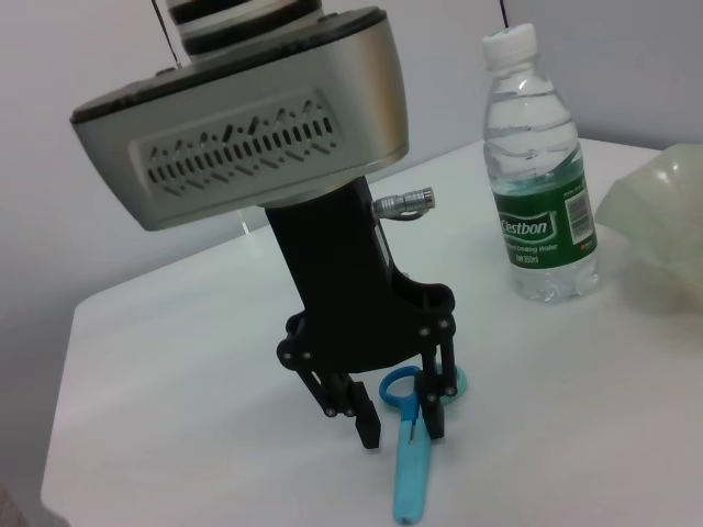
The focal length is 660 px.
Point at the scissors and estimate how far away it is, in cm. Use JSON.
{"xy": [414, 478], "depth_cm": 33.3}
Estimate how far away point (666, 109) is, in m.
0.646
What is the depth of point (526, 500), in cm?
30.5
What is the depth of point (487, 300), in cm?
48.5
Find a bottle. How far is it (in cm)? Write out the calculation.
Location: (538, 187)
Edge pixels: (503, 31), (567, 299)
Size in the image = sqrt((567 - 503)**2 + (299 - 31)**2) = 276 px
True size ~ 17.7 cm
Depth = focal length * true size / size in the image = 660 * 17.7 / 276 = 42.3 cm
